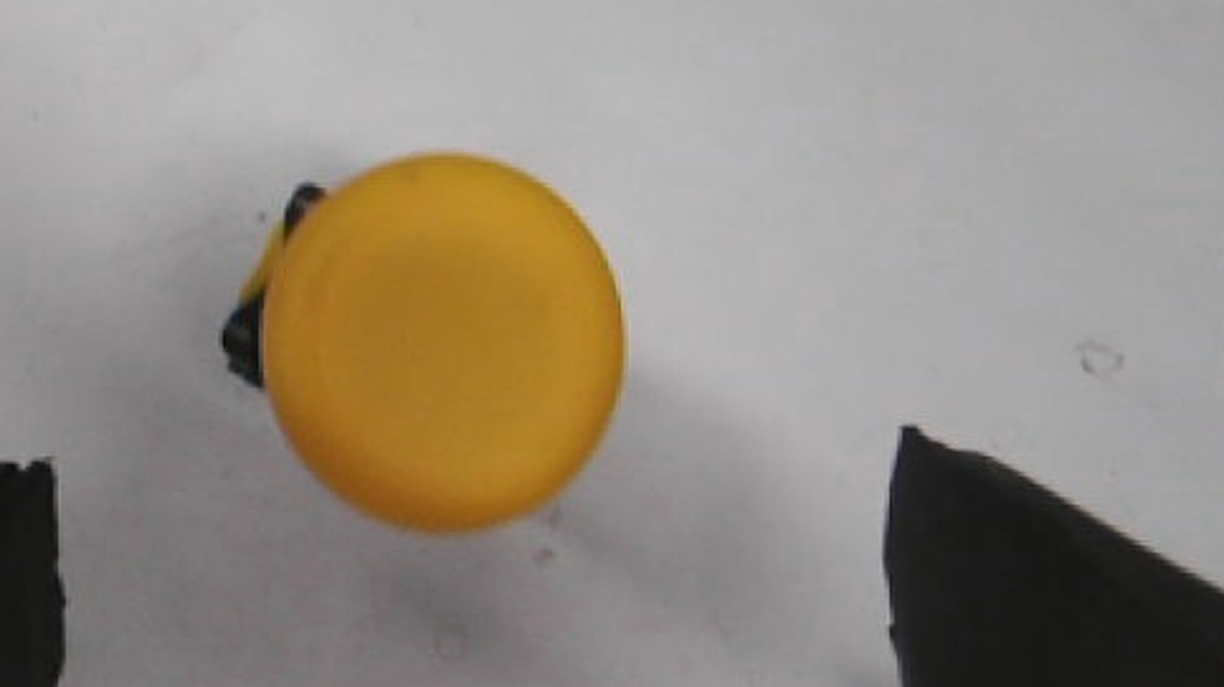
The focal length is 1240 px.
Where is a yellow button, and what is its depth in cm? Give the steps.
Pixel: (449, 340)
Edges: (350, 502), (523, 172)
Span in pixels = sqrt((523 - 350)^2 + (502 - 172)^2) = 373 px
True span ≈ 3.9 cm
Depth = focal length * true span / span in pixels = 1240 * 3.9 / 373 = 13.0 cm
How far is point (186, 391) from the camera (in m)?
0.195
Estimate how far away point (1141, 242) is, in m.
0.231
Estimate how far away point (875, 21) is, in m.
0.223
